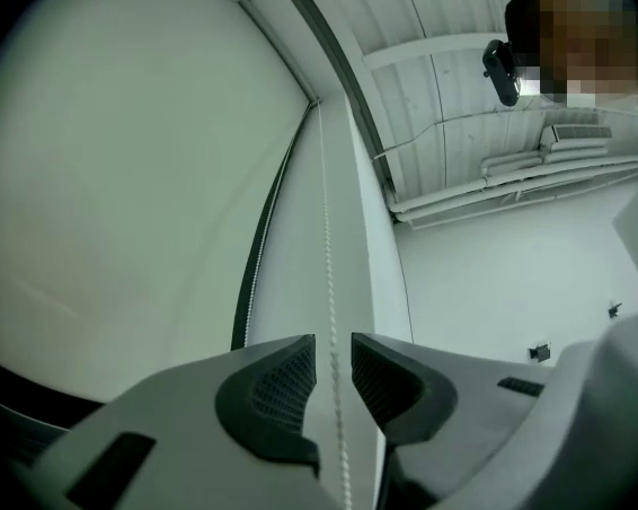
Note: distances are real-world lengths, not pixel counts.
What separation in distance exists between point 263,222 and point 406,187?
1794mm

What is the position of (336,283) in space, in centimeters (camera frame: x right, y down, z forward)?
(2.4, 4.1, 23.8)

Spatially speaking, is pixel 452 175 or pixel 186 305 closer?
pixel 186 305

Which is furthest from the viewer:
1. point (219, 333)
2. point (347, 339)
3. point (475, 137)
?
point (475, 137)

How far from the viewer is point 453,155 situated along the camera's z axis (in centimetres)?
123.9

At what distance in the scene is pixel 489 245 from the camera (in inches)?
48.25

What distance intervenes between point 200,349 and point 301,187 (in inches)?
15.54

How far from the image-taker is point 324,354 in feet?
0.672

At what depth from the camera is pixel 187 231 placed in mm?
233

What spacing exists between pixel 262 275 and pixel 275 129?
0.474 meters

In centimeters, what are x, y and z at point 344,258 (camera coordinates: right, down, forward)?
(3.7, 0.6, 24.9)

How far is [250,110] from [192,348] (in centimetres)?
57.1

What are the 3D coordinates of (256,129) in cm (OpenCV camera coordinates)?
(-18.0, -34.7, 39.9)

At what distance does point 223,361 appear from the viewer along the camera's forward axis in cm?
6.2

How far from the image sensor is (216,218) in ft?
0.927

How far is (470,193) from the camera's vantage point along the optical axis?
1.255m

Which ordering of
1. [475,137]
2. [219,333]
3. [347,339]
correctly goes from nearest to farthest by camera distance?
[347,339] < [219,333] < [475,137]

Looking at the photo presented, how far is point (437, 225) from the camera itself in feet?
5.299

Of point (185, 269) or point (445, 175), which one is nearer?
point (185, 269)

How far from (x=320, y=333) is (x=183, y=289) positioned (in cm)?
20.8

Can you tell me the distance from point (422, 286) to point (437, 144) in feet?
4.477

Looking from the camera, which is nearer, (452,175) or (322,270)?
(322,270)

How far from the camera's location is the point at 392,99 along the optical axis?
94.2 centimetres
